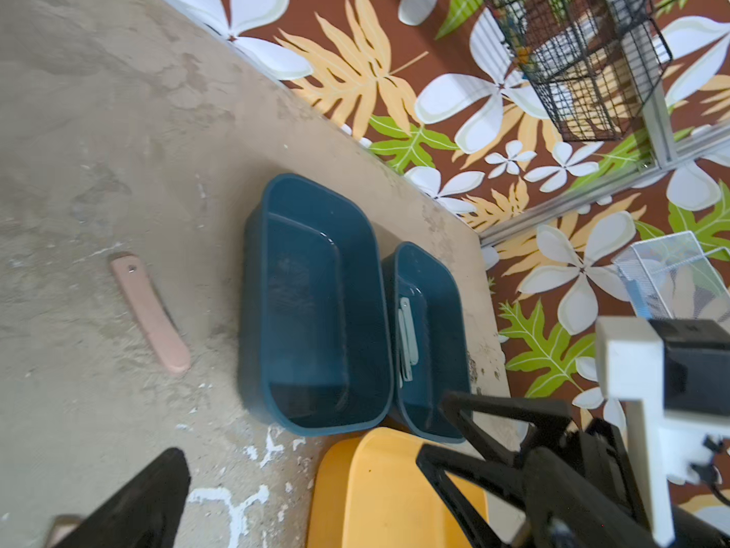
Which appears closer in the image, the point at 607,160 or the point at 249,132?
the point at 249,132

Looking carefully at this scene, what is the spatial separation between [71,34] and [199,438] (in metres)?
0.359

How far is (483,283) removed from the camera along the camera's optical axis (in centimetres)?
81.3

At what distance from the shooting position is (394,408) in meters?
0.383

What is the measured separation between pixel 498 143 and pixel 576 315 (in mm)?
388

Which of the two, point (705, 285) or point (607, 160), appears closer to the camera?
point (705, 285)

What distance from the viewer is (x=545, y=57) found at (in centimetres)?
50.5

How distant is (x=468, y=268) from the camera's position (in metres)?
0.782

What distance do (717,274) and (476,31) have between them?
0.567 m

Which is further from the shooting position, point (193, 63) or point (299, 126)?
point (299, 126)

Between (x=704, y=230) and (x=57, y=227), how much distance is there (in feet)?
3.097

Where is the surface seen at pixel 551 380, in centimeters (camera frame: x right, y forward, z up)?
(40.3, 75.5, -21.7)

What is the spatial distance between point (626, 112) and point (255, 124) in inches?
23.90

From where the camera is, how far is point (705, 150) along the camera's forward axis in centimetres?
67.5

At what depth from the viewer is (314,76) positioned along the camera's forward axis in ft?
1.755

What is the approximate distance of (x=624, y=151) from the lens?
0.706 meters

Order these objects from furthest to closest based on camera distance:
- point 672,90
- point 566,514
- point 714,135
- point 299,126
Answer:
point 714,135
point 672,90
point 299,126
point 566,514

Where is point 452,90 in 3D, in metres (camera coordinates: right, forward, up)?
(0.143, 0.570, 0.281)

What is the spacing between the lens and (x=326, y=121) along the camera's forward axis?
56.1 cm

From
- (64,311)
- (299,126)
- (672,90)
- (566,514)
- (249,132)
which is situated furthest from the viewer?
(672,90)

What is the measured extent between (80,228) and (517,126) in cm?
66.3

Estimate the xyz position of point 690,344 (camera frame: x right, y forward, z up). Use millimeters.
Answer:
(132, 143, -27)

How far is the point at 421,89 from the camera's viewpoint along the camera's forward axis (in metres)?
0.565
